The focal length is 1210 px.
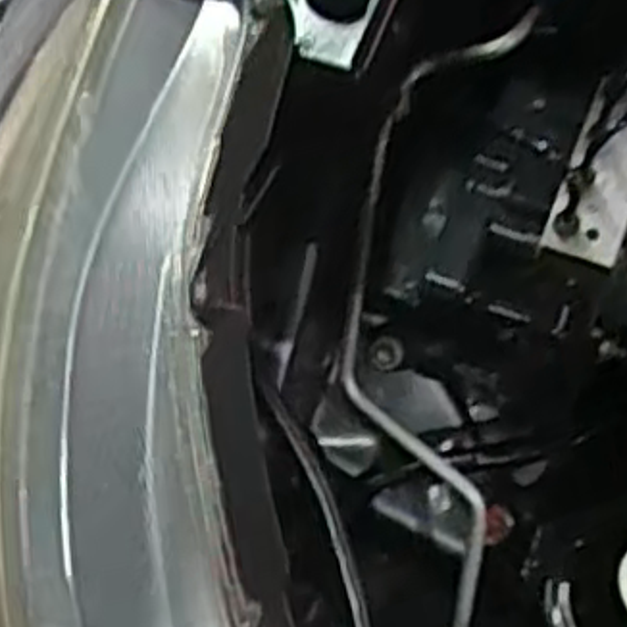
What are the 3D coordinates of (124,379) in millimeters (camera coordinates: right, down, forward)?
(-65, 23, 417)

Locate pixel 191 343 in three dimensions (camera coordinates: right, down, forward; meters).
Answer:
(-0.040, 0.010, 0.403)

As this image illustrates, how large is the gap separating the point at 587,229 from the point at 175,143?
6.67 inches

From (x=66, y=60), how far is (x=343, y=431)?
10.54 inches

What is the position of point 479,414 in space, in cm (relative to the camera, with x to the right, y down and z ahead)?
(9.1, 5.5, 66.8)

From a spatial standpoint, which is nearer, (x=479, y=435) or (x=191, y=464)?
(x=191, y=464)

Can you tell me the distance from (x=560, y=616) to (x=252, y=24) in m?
0.413

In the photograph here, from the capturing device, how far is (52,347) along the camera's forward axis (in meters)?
0.409

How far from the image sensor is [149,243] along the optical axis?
426mm

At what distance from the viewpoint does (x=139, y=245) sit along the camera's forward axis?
1.396 feet

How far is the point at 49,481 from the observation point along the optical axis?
15.94 inches

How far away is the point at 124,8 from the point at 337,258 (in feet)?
0.559

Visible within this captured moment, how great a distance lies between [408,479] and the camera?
64.4 centimetres

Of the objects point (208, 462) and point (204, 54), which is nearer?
point (208, 462)

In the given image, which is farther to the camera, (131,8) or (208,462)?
(131,8)

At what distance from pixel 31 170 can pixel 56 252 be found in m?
0.039

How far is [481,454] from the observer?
2.099 feet

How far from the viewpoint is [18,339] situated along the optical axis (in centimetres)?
41.7

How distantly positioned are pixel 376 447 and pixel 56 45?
0.273m

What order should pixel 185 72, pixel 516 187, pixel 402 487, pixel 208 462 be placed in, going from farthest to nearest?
pixel 402 487
pixel 516 187
pixel 185 72
pixel 208 462

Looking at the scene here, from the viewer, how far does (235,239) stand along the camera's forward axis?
0.416 m

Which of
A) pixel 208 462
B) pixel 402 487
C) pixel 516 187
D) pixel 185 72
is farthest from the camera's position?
pixel 402 487

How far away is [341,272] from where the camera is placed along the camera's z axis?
58.4 cm
